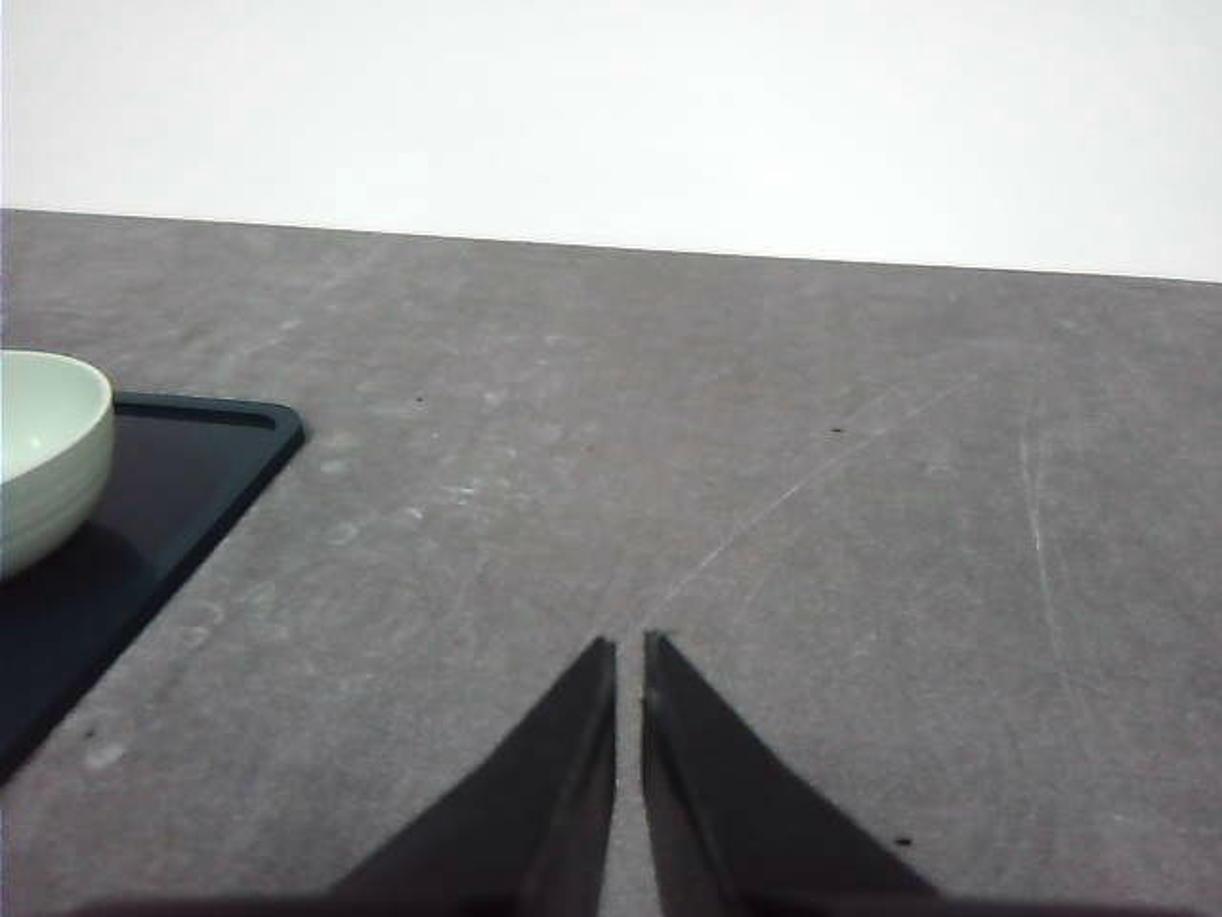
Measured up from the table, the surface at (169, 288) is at 0 mm.
